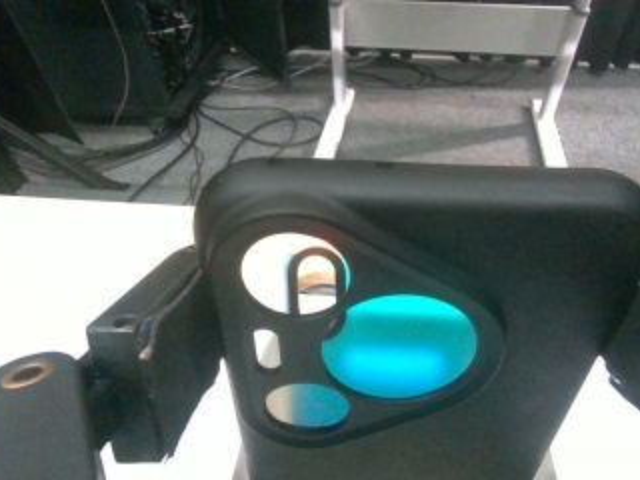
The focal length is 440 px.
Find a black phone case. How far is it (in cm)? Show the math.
Pixel: (421, 331)
Edge pixels: (221, 320), (621, 320)
Span in the image = 621 − 221 = 400 px
Real span ≈ 7.5 cm
Depth = focal length × real span / span in the image = 440 × 7.5 / 400 = 8.2 cm
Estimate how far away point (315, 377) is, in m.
0.09
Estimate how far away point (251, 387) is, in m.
0.09
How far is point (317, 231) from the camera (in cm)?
7.1
